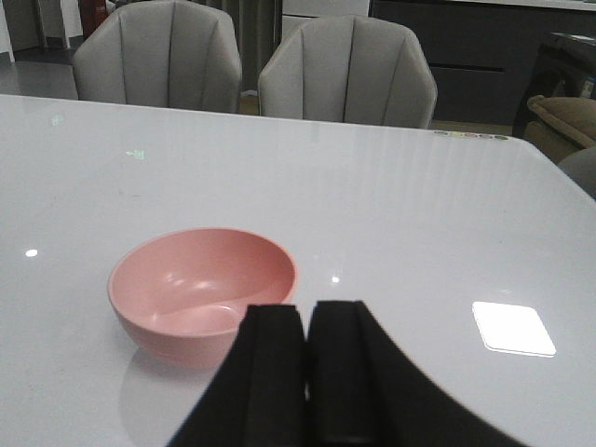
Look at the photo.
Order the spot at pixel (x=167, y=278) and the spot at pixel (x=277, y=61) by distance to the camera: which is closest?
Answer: The spot at pixel (x=167, y=278).
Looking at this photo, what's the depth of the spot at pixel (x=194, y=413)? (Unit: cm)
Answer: Approx. 7.5 cm.
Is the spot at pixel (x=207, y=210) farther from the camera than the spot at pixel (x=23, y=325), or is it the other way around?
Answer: The spot at pixel (x=207, y=210).
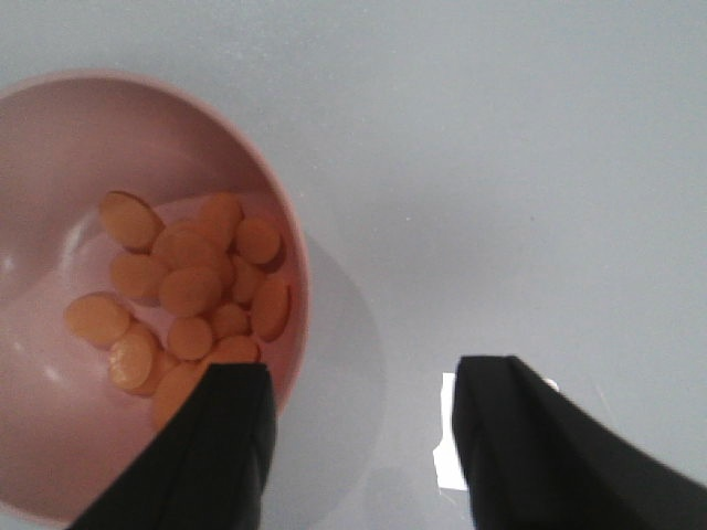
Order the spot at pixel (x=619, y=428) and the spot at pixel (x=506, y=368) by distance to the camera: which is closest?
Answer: The spot at pixel (x=506, y=368).
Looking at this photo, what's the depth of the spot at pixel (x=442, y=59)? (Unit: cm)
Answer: Approx. 22.0 cm.
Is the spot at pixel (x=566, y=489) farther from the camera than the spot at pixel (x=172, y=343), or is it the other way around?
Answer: The spot at pixel (x=172, y=343).
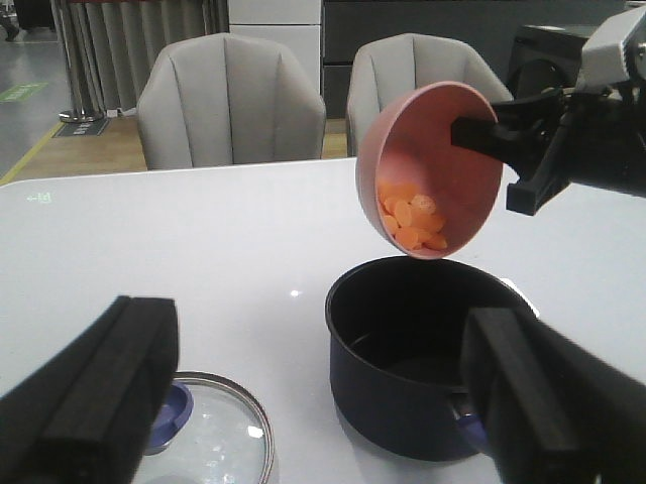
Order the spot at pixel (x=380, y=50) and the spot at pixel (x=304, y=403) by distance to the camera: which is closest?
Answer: The spot at pixel (x=304, y=403).
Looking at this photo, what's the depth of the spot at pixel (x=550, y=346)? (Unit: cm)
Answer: Approx. 8.7 cm.
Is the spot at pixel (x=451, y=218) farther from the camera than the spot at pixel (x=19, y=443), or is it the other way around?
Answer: The spot at pixel (x=451, y=218).
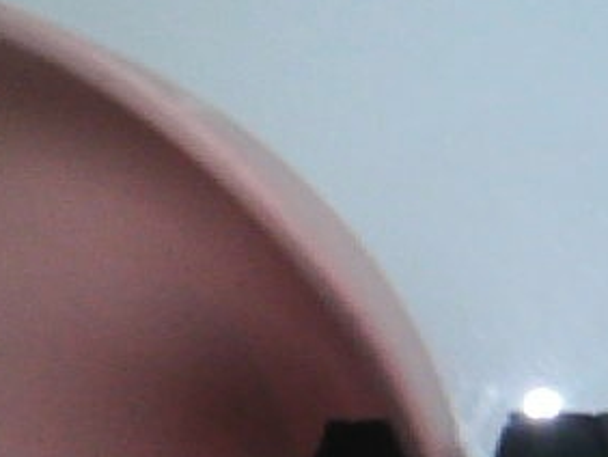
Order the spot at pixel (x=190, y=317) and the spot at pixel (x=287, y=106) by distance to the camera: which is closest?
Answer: The spot at pixel (x=190, y=317).
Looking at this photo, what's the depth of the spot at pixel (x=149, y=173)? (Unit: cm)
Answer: Approx. 14.0 cm.
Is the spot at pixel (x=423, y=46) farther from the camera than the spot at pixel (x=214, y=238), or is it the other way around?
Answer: The spot at pixel (x=423, y=46).
